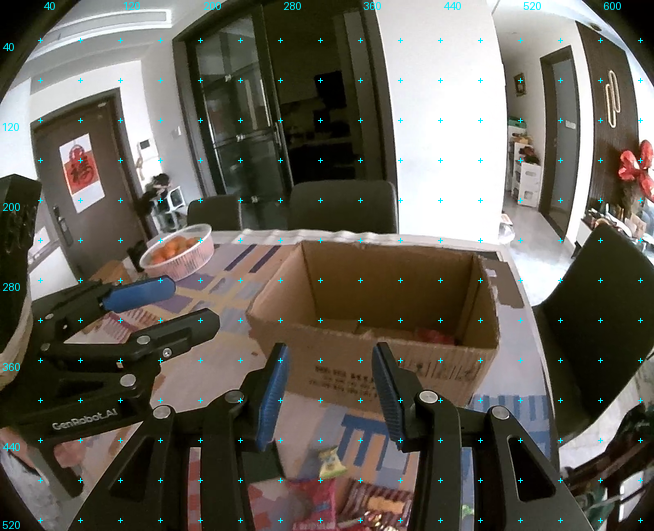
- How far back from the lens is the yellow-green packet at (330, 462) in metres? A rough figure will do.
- 0.21 meters.
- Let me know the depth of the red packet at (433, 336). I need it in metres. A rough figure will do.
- 0.31 meters.
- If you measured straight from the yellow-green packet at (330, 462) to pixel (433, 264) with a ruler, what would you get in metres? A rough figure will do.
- 0.25 meters.
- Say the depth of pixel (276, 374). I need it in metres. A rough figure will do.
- 0.09 meters.
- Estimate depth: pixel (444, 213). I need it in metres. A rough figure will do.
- 1.24 meters.
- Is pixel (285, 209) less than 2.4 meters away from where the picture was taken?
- Yes.
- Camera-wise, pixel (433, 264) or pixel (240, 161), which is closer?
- Pixel (433, 264).
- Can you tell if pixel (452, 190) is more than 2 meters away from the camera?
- No.
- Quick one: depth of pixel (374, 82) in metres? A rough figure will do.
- 0.99 meters.
